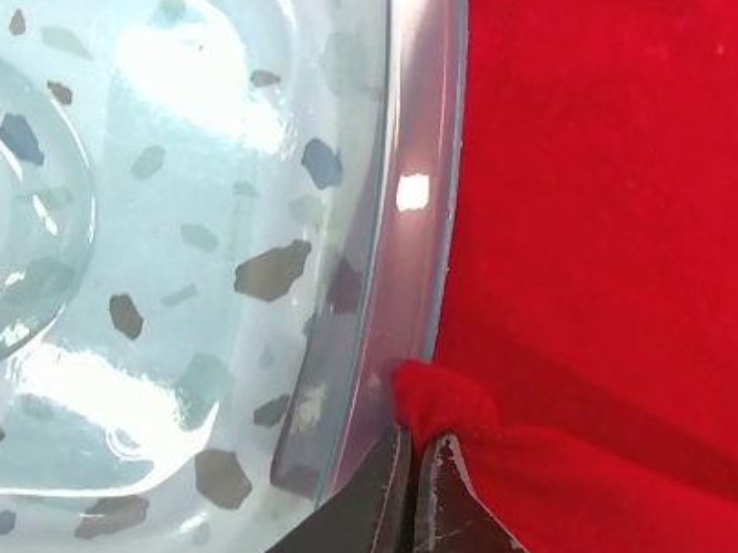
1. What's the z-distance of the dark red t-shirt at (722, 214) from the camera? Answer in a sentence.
By my estimate, the dark red t-shirt at (722, 214) is 235 mm from the camera.
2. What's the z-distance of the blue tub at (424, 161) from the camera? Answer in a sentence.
By my estimate, the blue tub at (424, 161) is 164 mm from the camera.
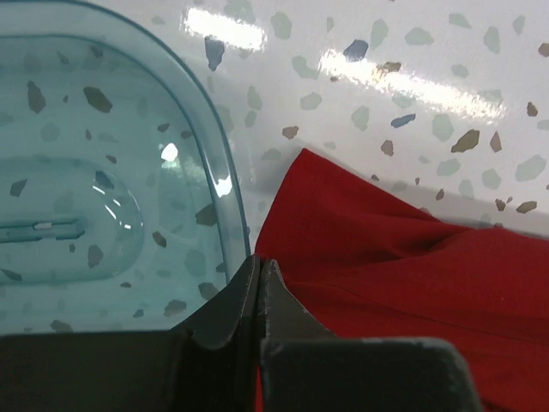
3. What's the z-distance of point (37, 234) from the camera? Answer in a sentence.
By my estimate, point (37, 234) is 252 mm from the camera.
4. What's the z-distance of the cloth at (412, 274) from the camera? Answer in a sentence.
By my estimate, the cloth at (412, 274) is 219 mm from the camera.
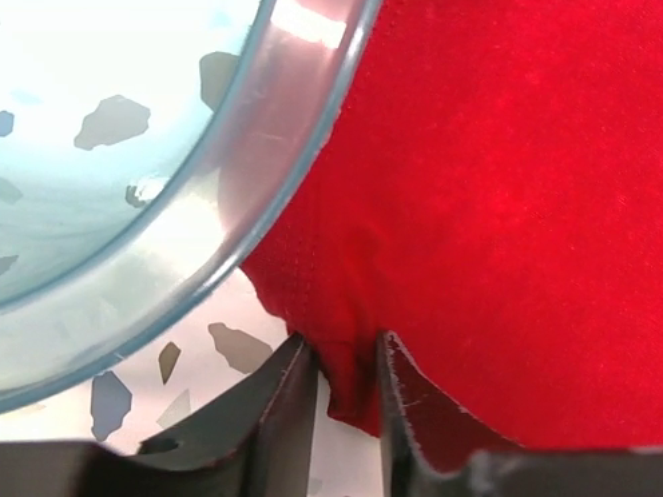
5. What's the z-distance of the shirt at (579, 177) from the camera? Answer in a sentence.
By my estimate, the shirt at (579, 177) is 141 mm from the camera.
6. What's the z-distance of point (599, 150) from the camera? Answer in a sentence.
By my estimate, point (599, 150) is 140 mm from the camera.
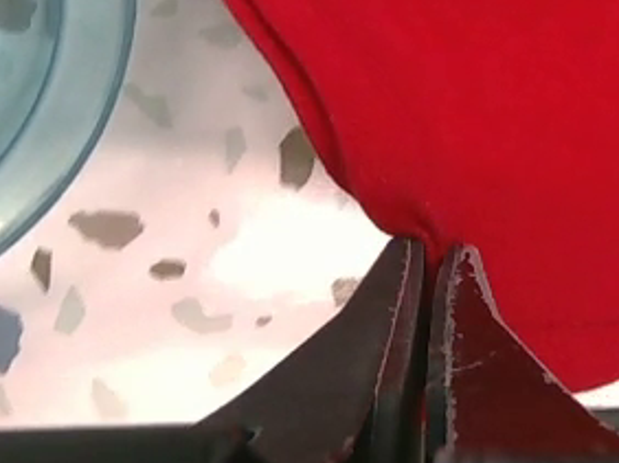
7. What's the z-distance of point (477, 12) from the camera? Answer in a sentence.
By my estimate, point (477, 12) is 287 mm from the camera.
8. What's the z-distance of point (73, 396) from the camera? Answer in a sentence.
By my estimate, point (73, 396) is 290 mm from the camera.
